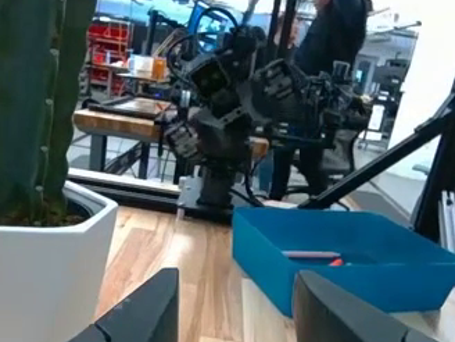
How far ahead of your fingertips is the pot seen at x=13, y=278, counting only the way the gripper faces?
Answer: 15.1 cm more.
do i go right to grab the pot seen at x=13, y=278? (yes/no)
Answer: no
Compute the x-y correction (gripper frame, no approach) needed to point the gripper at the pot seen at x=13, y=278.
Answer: Shift 12.8 cm to the left and 7.7 cm down.
